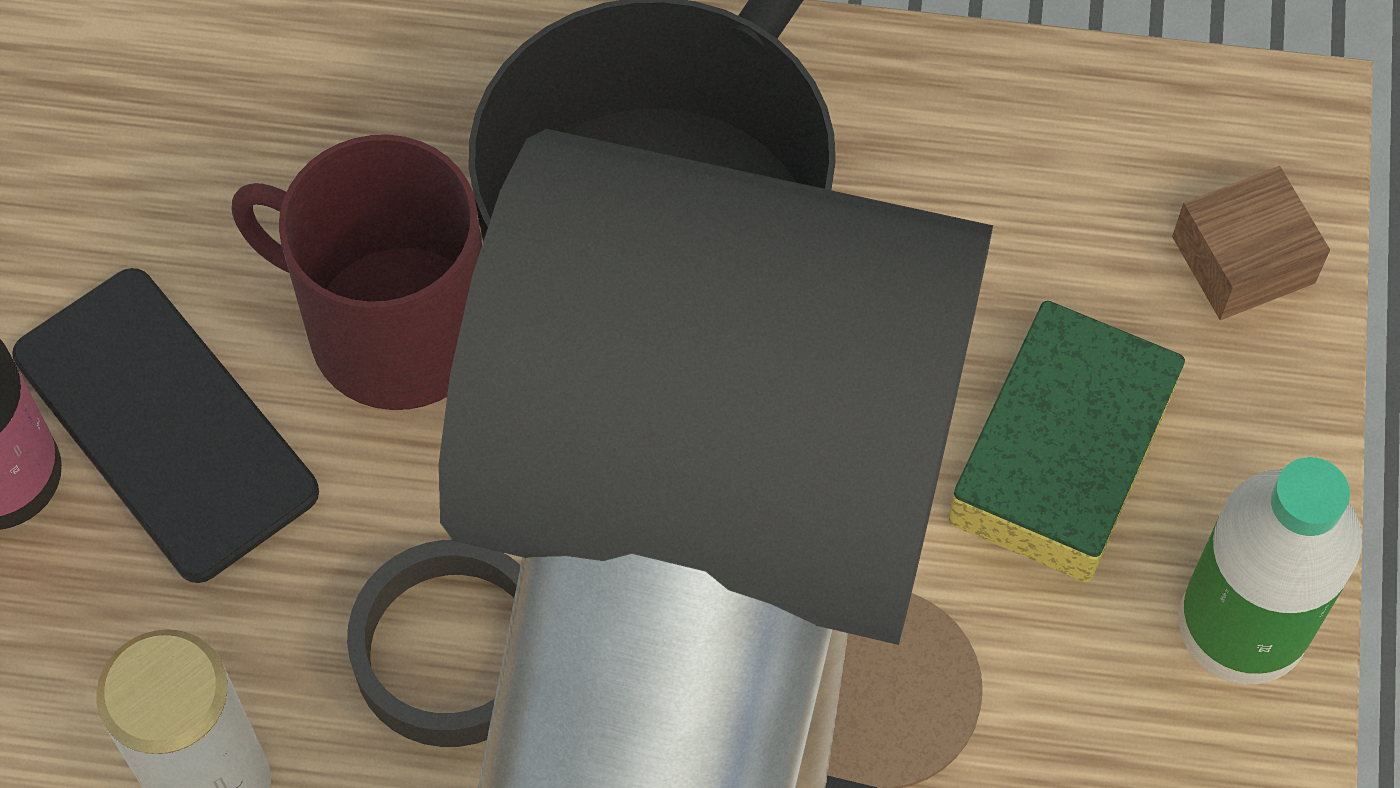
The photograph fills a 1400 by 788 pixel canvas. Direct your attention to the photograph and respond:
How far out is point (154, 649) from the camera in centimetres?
109.0

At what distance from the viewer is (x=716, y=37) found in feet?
4.228

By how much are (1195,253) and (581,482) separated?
31.01 inches

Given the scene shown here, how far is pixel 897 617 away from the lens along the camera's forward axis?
57.7 centimetres

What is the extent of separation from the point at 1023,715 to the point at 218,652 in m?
0.370

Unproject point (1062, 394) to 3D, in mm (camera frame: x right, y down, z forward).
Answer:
(169, 0, 1248)

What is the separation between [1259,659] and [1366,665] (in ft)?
3.401

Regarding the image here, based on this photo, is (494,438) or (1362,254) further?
(1362,254)

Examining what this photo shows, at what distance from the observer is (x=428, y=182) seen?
1252 millimetres

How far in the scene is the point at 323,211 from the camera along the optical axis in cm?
125.7

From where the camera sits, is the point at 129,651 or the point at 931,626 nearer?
the point at 129,651

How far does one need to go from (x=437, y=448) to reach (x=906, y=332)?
2.417 feet

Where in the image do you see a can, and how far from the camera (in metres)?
[178,715], 1.077 metres

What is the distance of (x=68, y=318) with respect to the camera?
1296mm

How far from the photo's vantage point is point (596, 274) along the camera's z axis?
566 millimetres

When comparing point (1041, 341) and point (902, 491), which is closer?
point (902, 491)

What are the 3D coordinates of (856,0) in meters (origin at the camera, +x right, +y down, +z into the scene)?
(0.144, -0.362, 2.464)

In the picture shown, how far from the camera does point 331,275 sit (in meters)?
1.306
